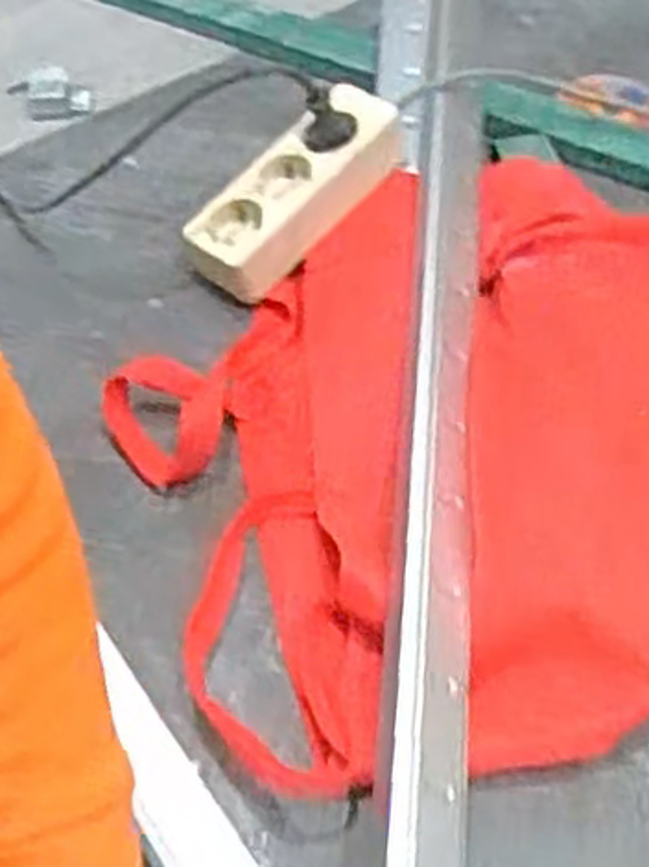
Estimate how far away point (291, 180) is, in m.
0.736
